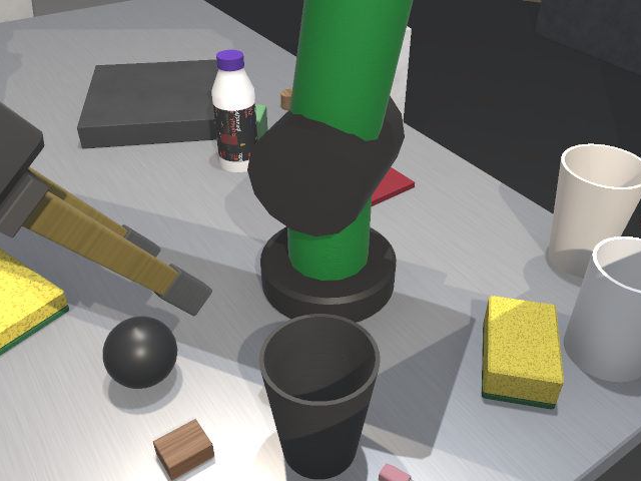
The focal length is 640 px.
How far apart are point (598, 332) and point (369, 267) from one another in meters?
0.201

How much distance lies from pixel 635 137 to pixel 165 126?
6.914 ft

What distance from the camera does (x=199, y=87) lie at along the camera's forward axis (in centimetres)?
89.3

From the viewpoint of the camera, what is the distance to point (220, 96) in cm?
71.9

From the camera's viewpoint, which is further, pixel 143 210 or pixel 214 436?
pixel 143 210

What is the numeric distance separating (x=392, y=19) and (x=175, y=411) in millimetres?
332

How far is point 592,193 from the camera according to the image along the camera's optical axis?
21.97 inches

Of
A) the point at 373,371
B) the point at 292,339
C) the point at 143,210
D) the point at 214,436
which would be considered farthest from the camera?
the point at 143,210

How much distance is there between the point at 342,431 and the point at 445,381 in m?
0.143

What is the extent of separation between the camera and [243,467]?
46.0cm

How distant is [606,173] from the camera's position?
0.617 meters

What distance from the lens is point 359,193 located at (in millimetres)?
475

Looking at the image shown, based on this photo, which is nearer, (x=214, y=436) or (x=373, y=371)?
(x=373, y=371)

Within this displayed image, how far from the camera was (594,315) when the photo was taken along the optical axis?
498mm

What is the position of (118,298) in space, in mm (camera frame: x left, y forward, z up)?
(188, 601, -54)

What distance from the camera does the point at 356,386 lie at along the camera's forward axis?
17.91 inches

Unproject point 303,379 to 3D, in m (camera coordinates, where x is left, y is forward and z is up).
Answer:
(0.012, 0.468, -0.102)
